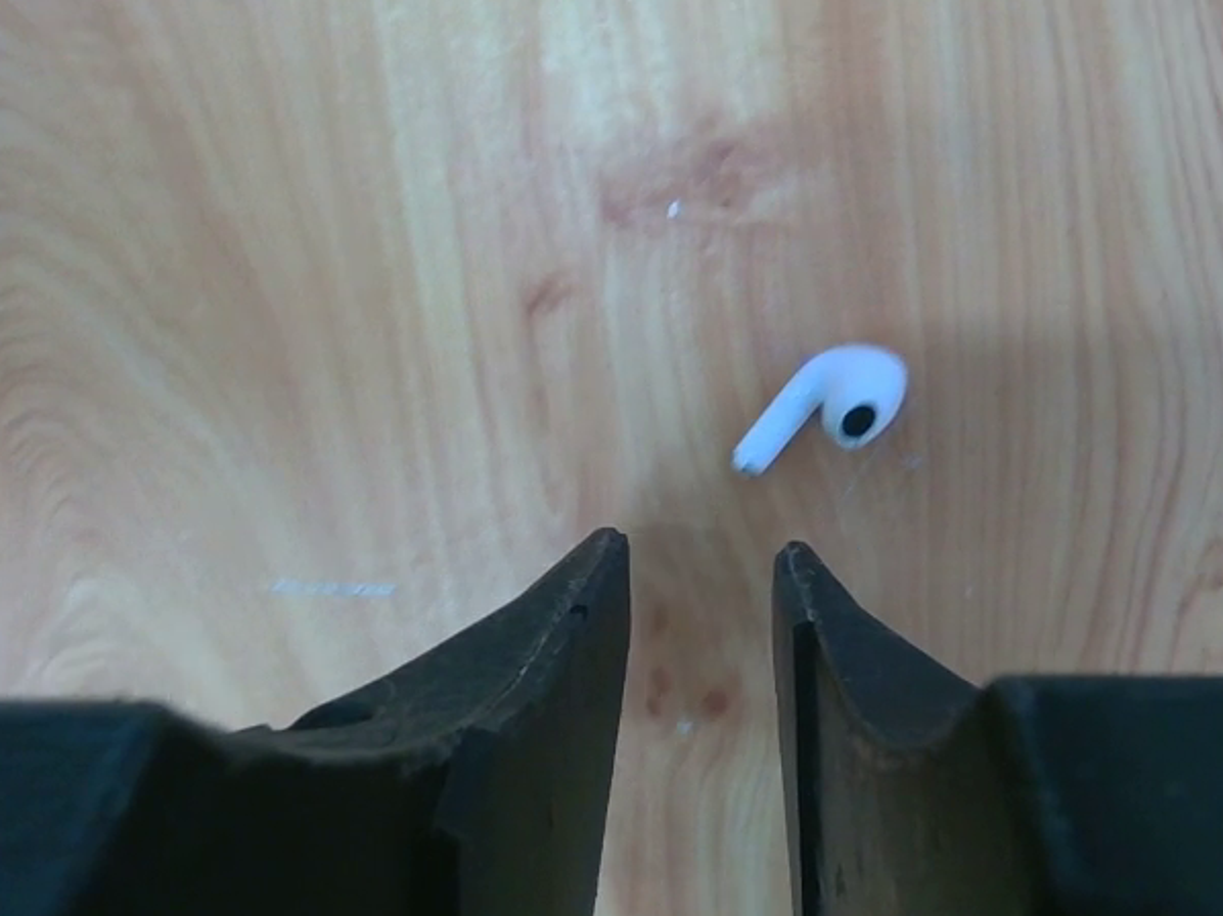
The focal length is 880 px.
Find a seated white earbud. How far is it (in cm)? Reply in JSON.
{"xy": [847, 381], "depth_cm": 14.9}
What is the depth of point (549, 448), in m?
0.155
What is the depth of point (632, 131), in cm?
14.7
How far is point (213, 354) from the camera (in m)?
0.154
